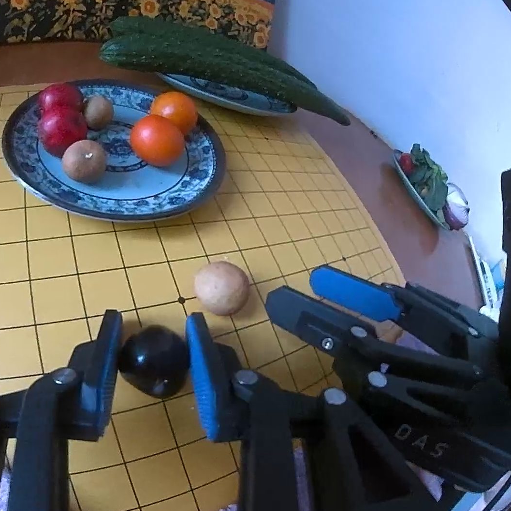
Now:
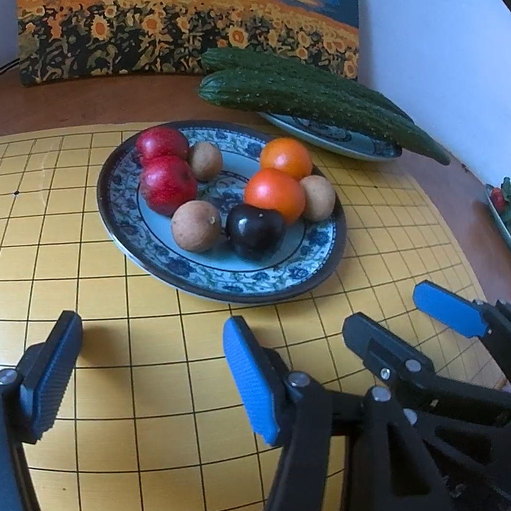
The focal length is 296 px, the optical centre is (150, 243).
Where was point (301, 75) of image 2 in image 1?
[201, 41]
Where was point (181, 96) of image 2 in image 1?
[87, 60]
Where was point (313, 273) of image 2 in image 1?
[190, 200]
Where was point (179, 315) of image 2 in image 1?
[70, 236]
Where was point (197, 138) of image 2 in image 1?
[94, 94]
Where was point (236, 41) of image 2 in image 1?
[147, 11]
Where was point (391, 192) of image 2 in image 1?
[283, 144]
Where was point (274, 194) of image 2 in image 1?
[155, 136]
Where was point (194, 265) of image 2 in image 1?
[82, 195]
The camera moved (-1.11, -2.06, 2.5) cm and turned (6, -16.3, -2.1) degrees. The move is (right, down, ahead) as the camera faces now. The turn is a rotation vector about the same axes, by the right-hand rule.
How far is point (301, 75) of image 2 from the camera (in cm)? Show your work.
Match in image 1: (201, 41)
Lens distortion: too large to triangulate
Depth by eye ~ 24.6 cm
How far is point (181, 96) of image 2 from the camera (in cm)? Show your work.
Match in image 1: (87, 60)
Lens distortion: too large to triangulate
Depth by eye ~ 28.1 cm
